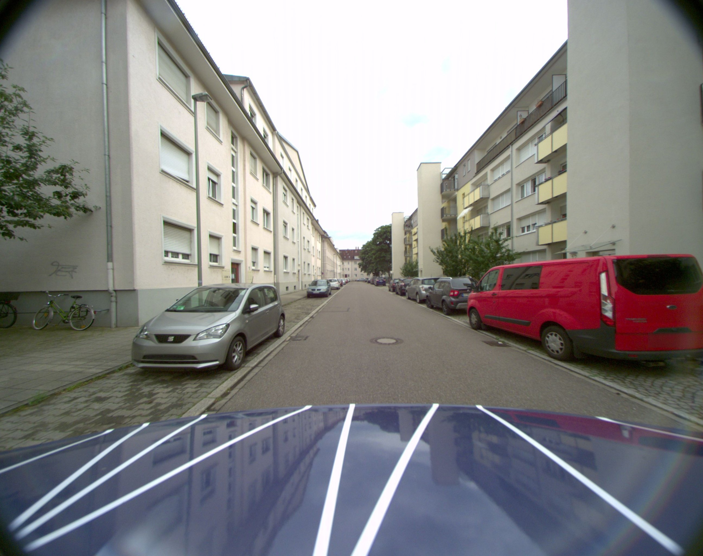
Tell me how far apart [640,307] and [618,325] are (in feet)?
1.34

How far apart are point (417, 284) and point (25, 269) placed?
1607 cm

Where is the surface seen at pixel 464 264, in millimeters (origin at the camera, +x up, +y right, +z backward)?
(1452, 10186, -22579)

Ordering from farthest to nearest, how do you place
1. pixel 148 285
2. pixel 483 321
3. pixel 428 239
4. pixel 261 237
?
1. pixel 428 239
2. pixel 261 237
3. pixel 148 285
4. pixel 483 321

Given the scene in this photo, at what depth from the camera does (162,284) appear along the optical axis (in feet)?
27.4

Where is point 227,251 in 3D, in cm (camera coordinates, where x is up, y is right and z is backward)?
(148, -640, -1260)

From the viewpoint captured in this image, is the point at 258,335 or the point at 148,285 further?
the point at 148,285

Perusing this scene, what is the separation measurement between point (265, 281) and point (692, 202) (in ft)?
65.9

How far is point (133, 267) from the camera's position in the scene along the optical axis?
23.8ft

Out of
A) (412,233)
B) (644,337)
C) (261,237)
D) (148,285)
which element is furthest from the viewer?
(412,233)

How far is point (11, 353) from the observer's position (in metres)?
5.22

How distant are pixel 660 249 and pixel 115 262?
16941 millimetres

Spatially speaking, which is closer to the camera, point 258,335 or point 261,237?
point 258,335

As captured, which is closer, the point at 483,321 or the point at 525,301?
the point at 525,301

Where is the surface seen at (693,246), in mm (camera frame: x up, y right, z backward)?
(1114, 11055, -8024)

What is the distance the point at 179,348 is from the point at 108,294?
5570 mm

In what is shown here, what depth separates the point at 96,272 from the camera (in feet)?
23.6

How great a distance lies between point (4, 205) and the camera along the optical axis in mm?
5161

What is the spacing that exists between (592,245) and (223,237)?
15.8 meters

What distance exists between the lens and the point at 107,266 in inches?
279

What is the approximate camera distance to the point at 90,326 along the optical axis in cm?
684

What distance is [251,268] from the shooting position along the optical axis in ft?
51.5

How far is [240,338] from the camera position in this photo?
436 cm
